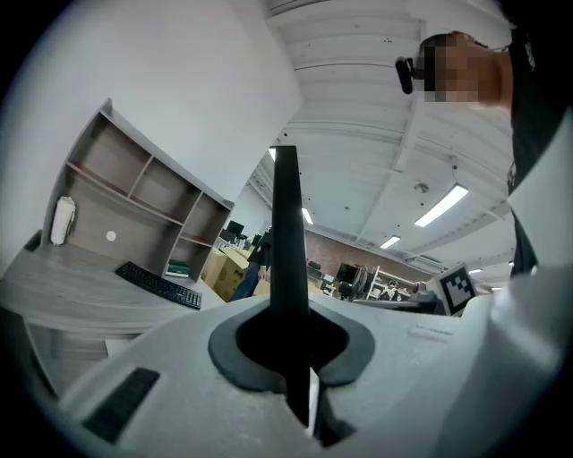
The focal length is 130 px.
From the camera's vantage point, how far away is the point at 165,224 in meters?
0.623

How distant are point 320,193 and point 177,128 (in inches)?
125.28

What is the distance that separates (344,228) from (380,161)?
127.53 inches

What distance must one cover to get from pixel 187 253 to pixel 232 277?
1421 mm

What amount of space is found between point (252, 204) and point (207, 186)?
423.9 centimetres

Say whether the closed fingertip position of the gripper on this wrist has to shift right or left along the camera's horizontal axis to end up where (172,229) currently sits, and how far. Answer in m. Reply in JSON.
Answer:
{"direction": "left", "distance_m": 0.665}

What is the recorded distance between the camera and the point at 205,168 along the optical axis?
0.739 meters

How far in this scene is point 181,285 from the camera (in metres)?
0.610

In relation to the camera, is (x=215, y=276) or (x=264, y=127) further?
(x=215, y=276)

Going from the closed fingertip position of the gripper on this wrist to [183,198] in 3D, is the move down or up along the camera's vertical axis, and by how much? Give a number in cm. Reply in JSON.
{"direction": "up", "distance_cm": 22.2}

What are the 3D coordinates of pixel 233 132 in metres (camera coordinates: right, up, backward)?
(-0.375, 0.657, -0.797)

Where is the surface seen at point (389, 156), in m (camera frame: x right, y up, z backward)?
(1.453, 0.984, -1.510)

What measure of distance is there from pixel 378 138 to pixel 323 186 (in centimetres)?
167.3

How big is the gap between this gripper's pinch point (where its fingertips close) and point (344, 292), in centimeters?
191.6

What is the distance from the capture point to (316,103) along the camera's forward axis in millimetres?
1327

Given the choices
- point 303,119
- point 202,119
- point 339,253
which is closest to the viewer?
point 202,119

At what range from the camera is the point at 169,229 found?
64.6 centimetres

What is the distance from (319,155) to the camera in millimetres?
2182

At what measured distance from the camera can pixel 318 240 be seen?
17.773 feet

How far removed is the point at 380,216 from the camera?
296.3 centimetres

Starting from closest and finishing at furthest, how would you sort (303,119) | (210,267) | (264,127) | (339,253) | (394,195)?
1. (264,127)
2. (210,267)
3. (303,119)
4. (394,195)
5. (339,253)

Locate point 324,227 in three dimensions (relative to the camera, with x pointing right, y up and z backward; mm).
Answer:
(1488, -46, -5223)

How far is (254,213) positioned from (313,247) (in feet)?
8.912

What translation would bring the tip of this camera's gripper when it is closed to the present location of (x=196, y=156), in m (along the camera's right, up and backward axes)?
(-0.543, 0.471, -0.549)

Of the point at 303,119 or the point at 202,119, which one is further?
the point at 303,119

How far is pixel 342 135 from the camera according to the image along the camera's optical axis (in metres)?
1.588

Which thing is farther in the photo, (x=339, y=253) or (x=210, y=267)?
(x=339, y=253)
